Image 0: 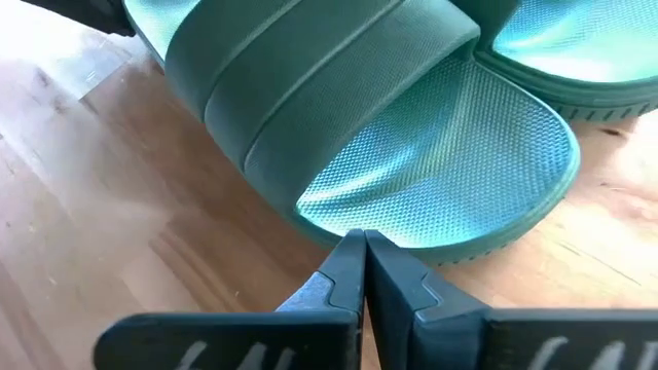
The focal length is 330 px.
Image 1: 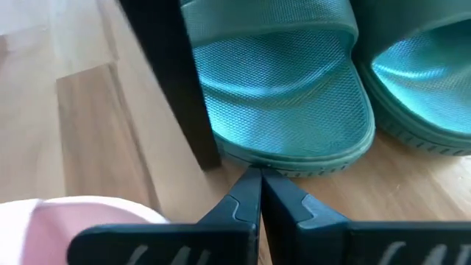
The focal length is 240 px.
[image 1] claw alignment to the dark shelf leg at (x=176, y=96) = left 28 millimeters, up 42 millimeters
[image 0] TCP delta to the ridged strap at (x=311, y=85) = left 18 millimeters, up 48 millimeters, forward 15 millimeters
